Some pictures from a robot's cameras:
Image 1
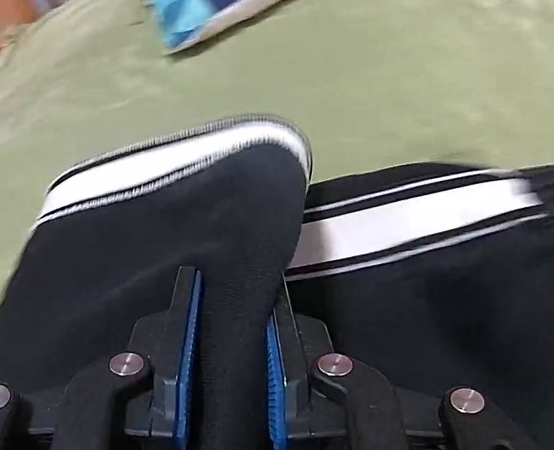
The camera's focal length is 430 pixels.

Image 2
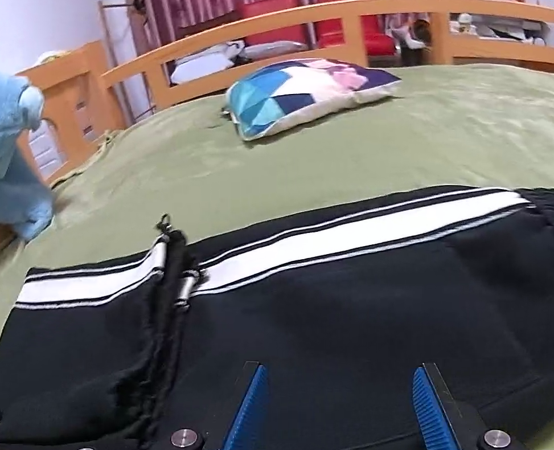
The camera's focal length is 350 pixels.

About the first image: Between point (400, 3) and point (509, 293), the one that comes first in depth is point (509, 293).
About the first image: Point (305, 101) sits 41.6 cm from the camera.
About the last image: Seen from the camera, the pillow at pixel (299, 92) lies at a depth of 65.3 cm.
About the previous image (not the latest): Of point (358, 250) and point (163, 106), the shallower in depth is point (358, 250).
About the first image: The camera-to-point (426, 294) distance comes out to 22.4 cm.
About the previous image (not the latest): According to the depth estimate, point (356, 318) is 23.1 cm from the camera.
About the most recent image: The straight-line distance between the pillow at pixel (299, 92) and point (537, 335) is 60.4 cm.
